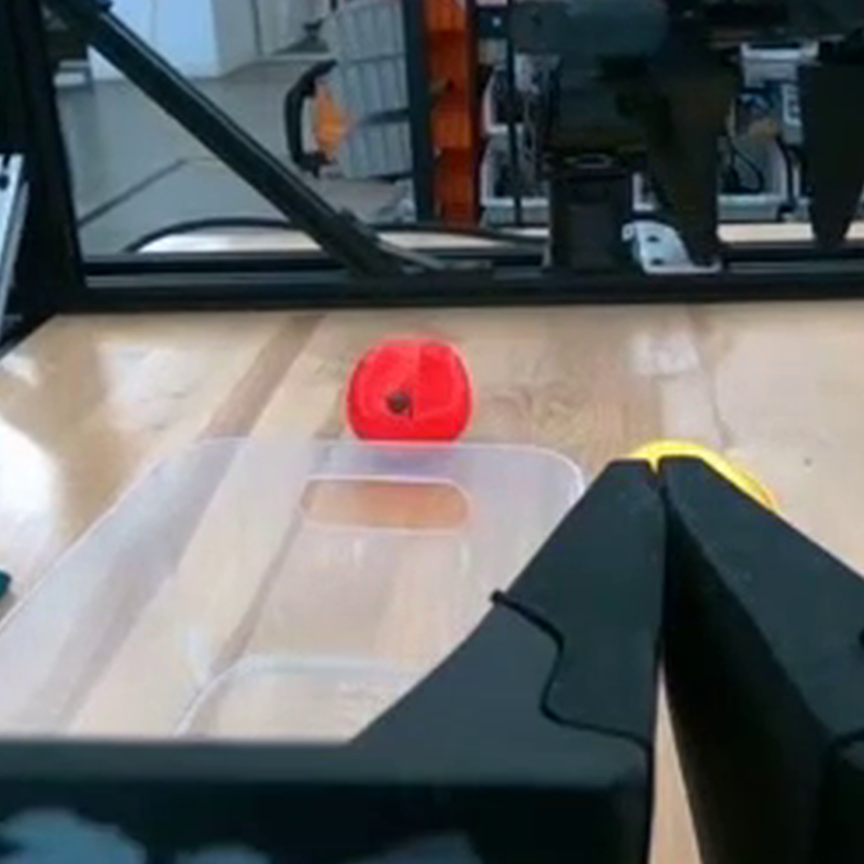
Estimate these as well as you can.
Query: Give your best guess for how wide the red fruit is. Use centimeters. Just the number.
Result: 5.7
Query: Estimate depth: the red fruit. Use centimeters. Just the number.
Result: 52.4
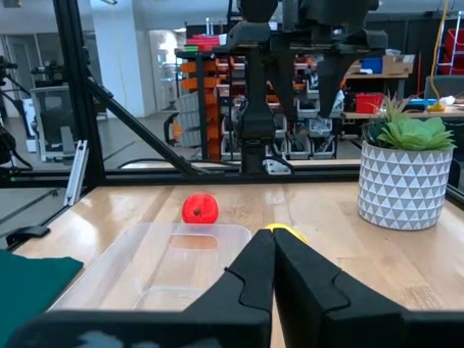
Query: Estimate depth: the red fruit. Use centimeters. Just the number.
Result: 52.6
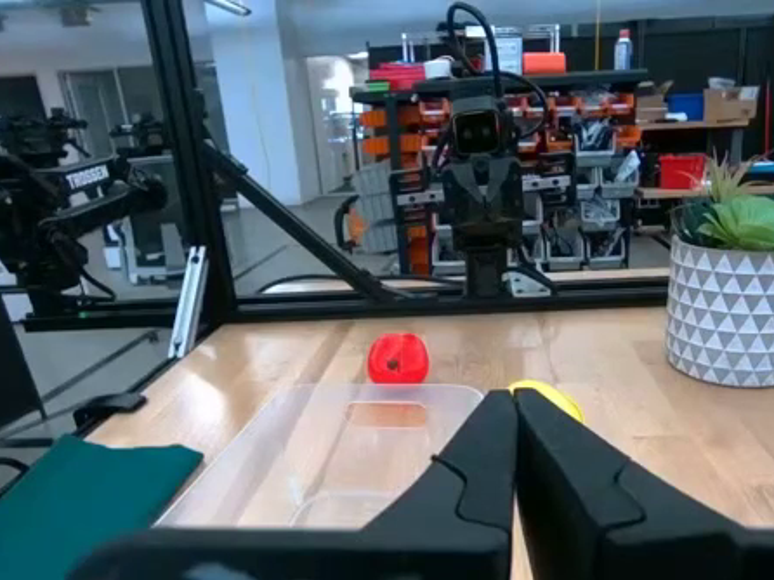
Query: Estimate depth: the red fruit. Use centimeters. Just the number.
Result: 52.7
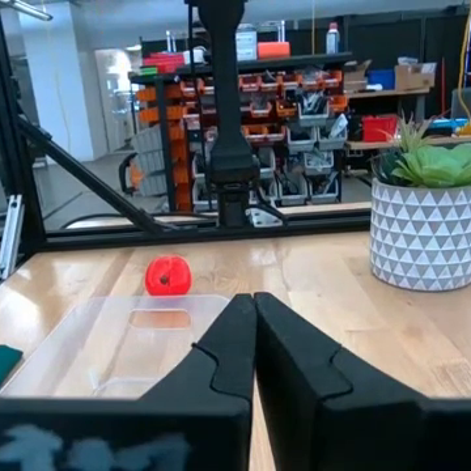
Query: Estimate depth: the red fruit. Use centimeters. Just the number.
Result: 52.3
